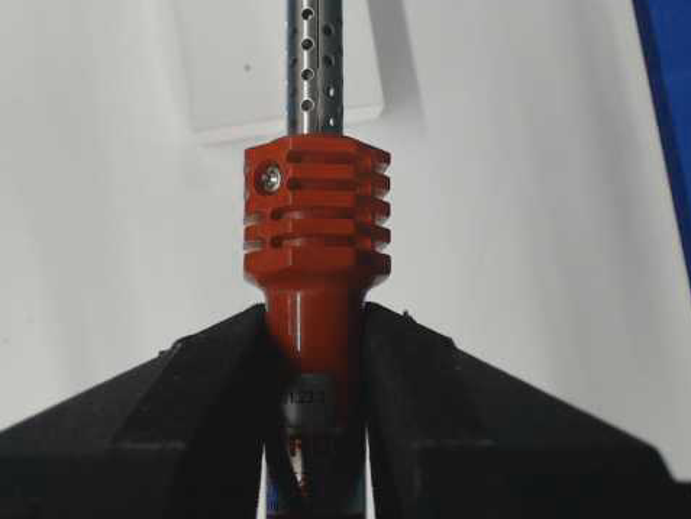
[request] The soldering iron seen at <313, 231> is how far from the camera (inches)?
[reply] It's roughly 5.7 in from the lens.
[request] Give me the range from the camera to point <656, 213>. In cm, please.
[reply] Maybe 28.8 cm.
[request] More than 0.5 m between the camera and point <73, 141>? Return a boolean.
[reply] False
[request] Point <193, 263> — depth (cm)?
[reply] Roughly 27.2 cm.
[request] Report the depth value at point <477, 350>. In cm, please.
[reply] About 27.6 cm from the camera.
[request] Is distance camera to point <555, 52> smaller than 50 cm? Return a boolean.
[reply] True
